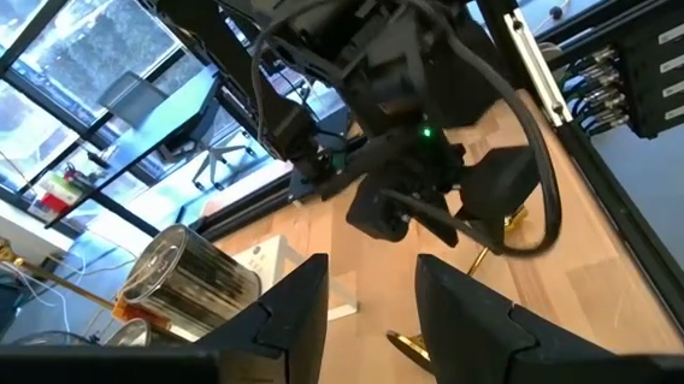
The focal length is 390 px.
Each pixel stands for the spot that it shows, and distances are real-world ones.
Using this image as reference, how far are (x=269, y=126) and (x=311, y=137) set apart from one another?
8.2cm

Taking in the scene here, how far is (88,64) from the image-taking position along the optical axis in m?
3.48

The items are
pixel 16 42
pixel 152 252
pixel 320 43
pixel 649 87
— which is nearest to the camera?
pixel 320 43

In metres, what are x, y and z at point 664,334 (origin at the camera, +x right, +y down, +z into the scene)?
(0.250, 0.110, 0.301)

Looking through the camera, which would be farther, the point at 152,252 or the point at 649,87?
the point at 649,87

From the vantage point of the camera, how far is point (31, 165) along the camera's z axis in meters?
4.13

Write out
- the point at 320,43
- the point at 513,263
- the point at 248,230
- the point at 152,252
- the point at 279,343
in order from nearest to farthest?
the point at 279,343
the point at 320,43
the point at 152,252
the point at 513,263
the point at 248,230

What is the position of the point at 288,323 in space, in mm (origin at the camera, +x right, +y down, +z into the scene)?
(-9, 22, 65)

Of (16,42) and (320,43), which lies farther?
(16,42)

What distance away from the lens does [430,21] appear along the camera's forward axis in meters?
0.23

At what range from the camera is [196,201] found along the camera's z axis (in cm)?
337.3

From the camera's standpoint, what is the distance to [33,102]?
12.095 feet

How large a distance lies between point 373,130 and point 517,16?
1.015ft

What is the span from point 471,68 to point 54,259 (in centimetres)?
569.1

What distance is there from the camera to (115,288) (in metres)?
3.24

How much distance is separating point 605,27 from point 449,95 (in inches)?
16.42

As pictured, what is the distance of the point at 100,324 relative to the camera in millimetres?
2934

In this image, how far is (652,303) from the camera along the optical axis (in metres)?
0.32

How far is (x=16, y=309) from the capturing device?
402.9 centimetres

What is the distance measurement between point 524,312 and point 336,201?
58.4 centimetres

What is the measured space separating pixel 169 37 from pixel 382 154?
361.3 cm

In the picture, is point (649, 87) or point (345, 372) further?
point (649, 87)

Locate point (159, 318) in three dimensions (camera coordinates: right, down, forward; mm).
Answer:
(-144, 100, 300)
